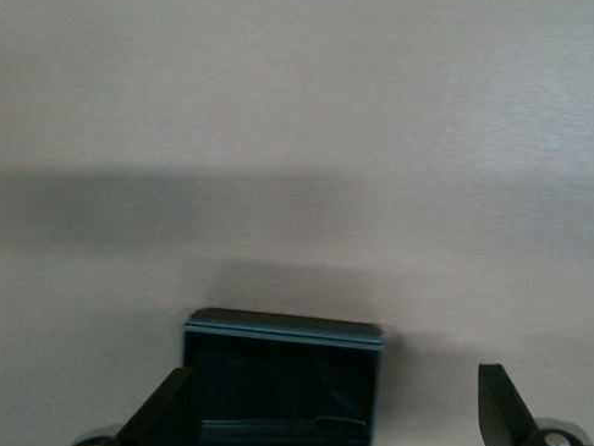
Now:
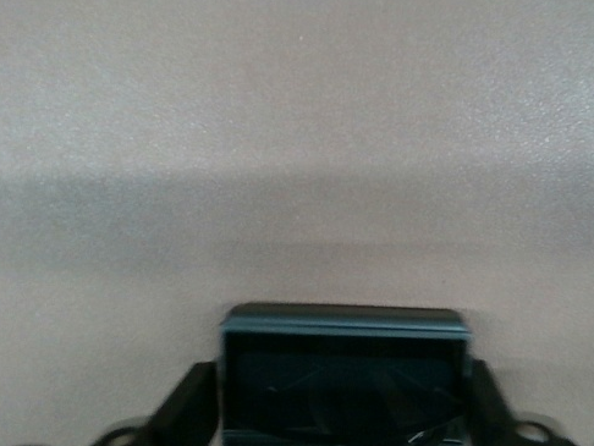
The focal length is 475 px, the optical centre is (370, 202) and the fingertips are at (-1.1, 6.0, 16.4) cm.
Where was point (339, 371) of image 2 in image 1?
[277, 366]
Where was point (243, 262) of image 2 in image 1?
[209, 264]
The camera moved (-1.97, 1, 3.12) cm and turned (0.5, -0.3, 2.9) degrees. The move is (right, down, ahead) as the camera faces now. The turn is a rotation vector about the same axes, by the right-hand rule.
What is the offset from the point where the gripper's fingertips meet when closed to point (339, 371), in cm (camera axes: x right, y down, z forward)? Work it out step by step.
Match in image 1: (277, 366)
Lens distortion: small
With the camera's turn undone = (277, 366) rotated by (-0.5, 0.3, -2.9) degrees = (288, 375)
Parallax in x = 288 - 339 = -51 px
Pixels from centre = 288 - 370 = -82 px
Depth = (focal length × move right - pixels from centre × move ahead) / parallax = (475 × (-1.97) - (-82) × 3.12) / (-51) = (-935.75 - (-255.84)) / (-51) = -679.91 / (-51) = 13.3 cm
Right of the camera = (x - centre x) × depth / focal length = (339 - 370) × 13.3 / 475 = -0.9 cm
Down from the camera = (y - centre y) × depth / focal length = (371 - 202) × 13.3 / 475 = 4.7 cm
Offset = (right, down, depth) - fingertips = (-0.9, 4.7, 13.3) - (-1.1, 6.0, 16.4) = (0.2, -1.3, -3.1) cm
Between the fingers? maybe
